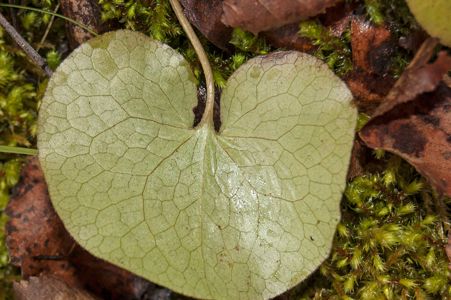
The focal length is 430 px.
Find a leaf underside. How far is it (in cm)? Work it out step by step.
Location: (196, 173)
Edge pixels: (40, 126), (337, 203)
Apparent size = √((337 − 40)² + (203 − 126)²) = 307 px
Real size ≈ 5.2 cm
Distance from the camera = focal length × real size ÷ apparent size = 430 × 5.2 ÷ 307 = 7.3 cm
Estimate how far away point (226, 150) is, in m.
0.075
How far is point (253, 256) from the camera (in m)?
0.072
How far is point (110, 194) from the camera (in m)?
0.073
